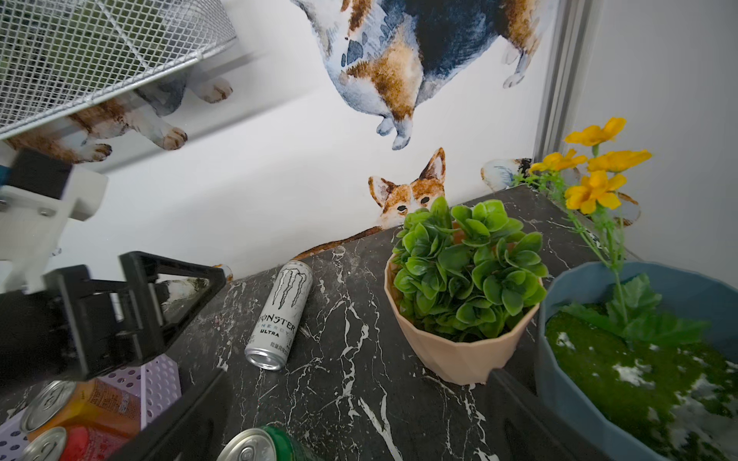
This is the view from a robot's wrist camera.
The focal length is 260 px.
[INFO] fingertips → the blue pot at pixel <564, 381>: 16 centimetres.
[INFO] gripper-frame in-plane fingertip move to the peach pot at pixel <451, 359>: 8 centimetres to the right, 11 centimetres down.
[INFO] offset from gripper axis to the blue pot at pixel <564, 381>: 13 centimetres to the right, 7 centimetres down.
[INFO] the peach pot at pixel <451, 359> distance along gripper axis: 9 centimetres.
